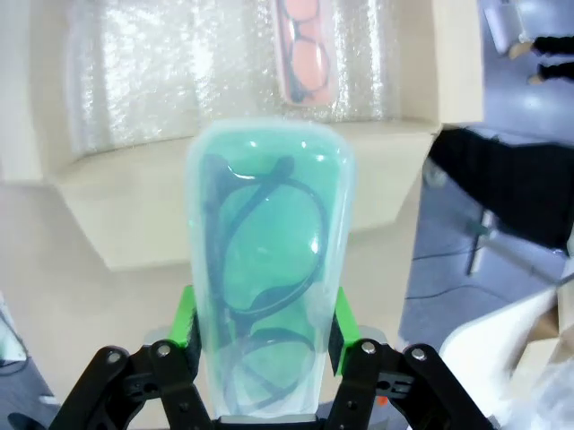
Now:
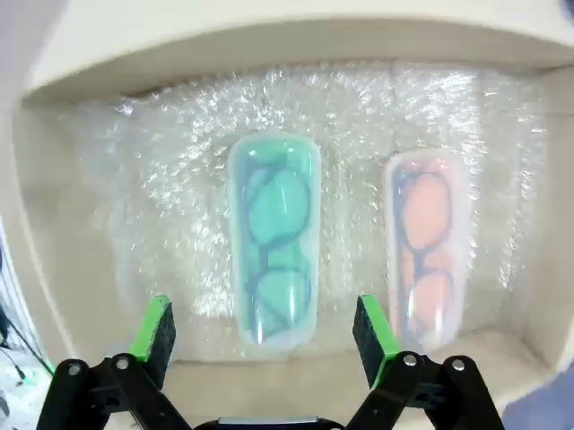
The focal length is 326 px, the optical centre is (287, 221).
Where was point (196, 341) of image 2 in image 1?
[115, 122]
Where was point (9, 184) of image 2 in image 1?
out of view
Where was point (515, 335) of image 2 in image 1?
[395, 114]
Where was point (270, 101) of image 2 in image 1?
out of view
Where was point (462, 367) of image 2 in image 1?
on the gripper
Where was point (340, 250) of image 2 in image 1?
[236, 29]
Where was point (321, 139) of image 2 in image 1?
out of view
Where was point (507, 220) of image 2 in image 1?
[368, 19]
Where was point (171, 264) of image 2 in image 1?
[103, 49]
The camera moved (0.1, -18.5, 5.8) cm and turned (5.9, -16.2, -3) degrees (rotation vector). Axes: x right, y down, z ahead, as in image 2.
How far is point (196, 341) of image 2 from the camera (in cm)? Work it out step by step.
Match in image 1: (115, 122)
Lens distortion: too large to triangulate
Depth by eye: about 27.7 cm
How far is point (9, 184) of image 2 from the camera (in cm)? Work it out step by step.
Match in image 1: out of view, so can't triangulate
Depth by eye: about 13.2 cm
